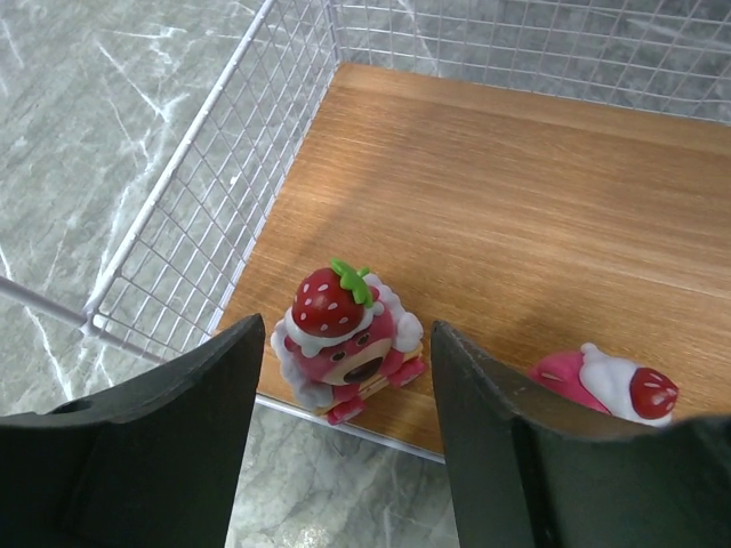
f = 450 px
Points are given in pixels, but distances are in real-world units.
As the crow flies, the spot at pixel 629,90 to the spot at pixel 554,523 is 249mm.
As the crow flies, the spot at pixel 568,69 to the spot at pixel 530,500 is 256mm.
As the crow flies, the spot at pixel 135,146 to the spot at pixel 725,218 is 315mm.
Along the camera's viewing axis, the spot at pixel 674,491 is 38mm out.
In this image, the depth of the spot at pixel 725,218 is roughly 200mm.
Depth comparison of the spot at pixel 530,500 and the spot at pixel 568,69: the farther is the spot at pixel 568,69.
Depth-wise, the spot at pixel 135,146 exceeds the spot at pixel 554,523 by 209mm.
